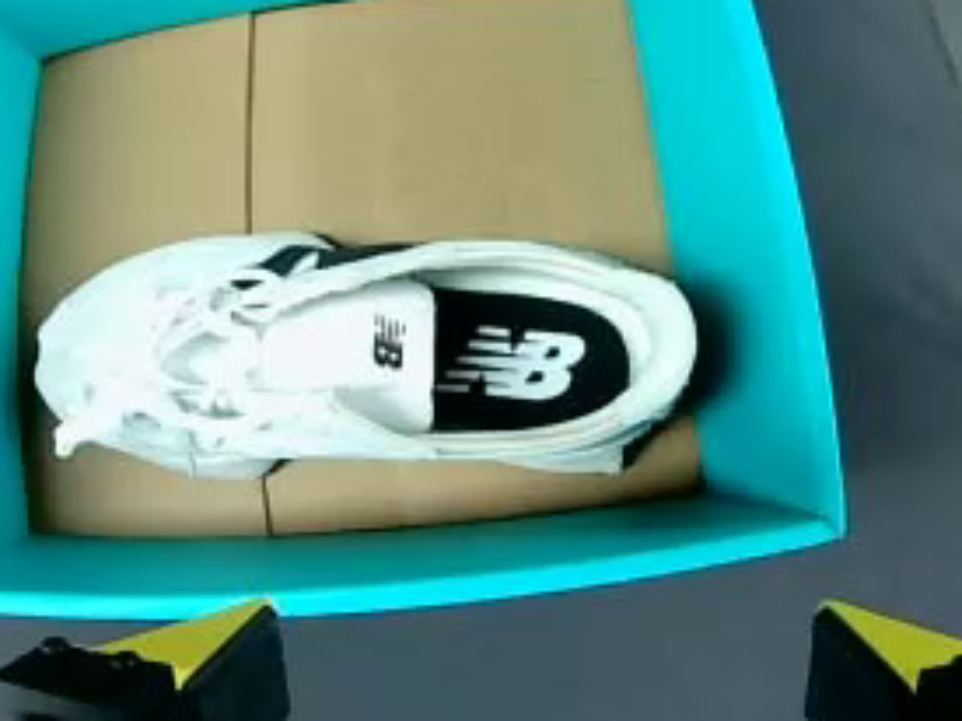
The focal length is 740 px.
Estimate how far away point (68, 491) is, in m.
0.321
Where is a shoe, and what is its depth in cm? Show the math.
Position in the image: (211, 358)
Endpoints: (365, 246), (365, 456)
Span in pixels = 456 − 246 = 210 px
Physical span ≈ 7.5 cm
Distance from the camera = focal length × physical span / span in pixels = 740 × 7.5 / 210 = 26.4 cm
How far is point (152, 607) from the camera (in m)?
0.196
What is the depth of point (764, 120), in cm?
23.4
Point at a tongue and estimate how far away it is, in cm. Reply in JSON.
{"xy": [362, 344], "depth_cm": 25.5}
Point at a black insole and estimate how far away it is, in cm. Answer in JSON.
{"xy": [522, 362], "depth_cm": 30.2}
